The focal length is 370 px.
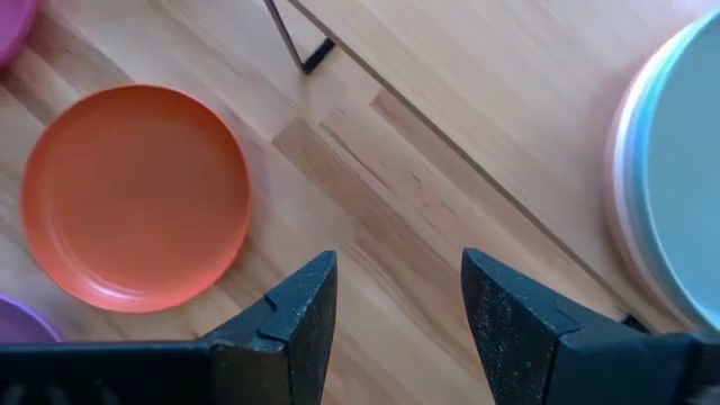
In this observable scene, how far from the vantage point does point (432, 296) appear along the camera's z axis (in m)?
0.348

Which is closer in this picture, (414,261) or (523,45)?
(523,45)

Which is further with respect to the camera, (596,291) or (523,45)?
(596,291)

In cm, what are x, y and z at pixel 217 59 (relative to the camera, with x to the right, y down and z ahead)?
(-14.4, -13.8, 35.0)

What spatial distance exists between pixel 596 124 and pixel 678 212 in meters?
0.060

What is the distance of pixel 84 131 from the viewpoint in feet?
1.079

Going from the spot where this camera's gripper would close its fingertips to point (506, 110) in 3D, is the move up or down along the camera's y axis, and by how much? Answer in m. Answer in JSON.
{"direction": "up", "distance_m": 0.070}

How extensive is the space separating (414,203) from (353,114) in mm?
104

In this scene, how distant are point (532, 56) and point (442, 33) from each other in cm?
5.3

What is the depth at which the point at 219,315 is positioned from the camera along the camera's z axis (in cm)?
34.2

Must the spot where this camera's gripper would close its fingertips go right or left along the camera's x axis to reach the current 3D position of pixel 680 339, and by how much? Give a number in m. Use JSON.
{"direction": "right", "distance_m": 0.025}

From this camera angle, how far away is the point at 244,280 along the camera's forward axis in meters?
0.344

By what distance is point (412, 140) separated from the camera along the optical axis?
13.88 inches

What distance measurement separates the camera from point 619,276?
20.2 cm

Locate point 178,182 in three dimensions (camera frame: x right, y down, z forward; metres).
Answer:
(-0.176, -0.018, 0.338)

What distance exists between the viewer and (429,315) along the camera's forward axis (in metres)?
0.347

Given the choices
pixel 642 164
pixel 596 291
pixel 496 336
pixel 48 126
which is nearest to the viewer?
pixel 496 336

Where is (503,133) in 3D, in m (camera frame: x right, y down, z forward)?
(0.076, -0.038, 0.203)

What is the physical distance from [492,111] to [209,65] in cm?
27.8

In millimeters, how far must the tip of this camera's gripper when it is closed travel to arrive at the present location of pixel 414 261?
245

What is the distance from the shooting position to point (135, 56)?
13.70 inches

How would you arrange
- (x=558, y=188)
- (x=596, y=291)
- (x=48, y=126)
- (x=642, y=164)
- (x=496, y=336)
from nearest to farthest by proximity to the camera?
(x=496, y=336) → (x=642, y=164) → (x=558, y=188) → (x=48, y=126) → (x=596, y=291)

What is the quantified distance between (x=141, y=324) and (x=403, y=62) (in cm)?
33.2

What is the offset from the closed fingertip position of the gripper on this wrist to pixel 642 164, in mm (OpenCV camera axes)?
(118, -36, 60)

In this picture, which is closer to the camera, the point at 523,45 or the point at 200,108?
the point at 523,45

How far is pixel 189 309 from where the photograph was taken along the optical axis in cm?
34.2

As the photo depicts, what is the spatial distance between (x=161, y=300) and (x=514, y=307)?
1.098 feet
